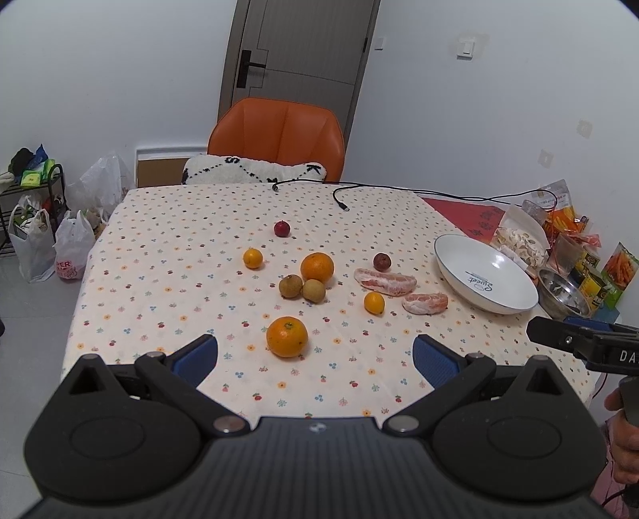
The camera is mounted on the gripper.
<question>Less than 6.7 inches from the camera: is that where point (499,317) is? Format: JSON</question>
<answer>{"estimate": false}</answer>
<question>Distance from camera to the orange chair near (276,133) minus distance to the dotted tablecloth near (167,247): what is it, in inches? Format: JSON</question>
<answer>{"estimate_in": 24.4}</answer>
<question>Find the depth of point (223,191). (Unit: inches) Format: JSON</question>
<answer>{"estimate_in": 22.2}</answer>
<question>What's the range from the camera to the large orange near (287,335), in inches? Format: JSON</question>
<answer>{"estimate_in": 10.3}</answer>
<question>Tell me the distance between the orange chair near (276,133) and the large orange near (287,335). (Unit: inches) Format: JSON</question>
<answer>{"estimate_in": 36.4}</answer>
